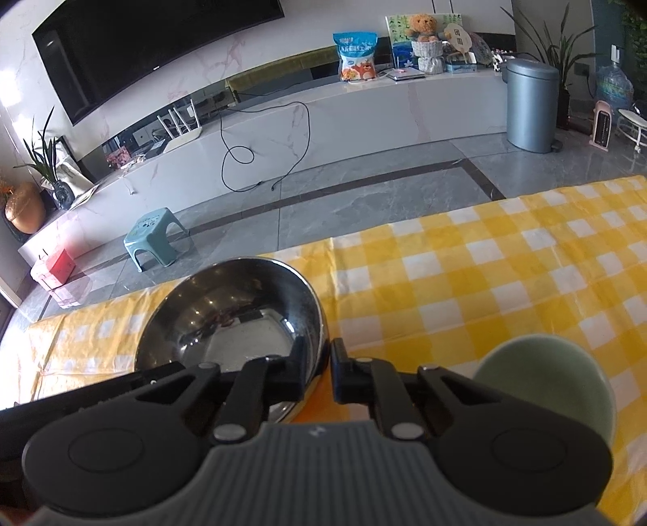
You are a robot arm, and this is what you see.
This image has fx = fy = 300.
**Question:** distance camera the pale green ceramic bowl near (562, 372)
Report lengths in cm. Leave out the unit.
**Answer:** 12.8

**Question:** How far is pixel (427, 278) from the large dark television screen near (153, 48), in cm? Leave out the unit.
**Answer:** 149.7

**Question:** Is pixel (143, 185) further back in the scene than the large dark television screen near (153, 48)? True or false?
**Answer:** true

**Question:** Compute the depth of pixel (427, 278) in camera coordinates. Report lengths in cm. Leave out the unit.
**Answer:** 25.2

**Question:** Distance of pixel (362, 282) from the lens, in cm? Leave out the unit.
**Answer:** 26.8

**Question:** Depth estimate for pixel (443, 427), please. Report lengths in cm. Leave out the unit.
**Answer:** 6.2

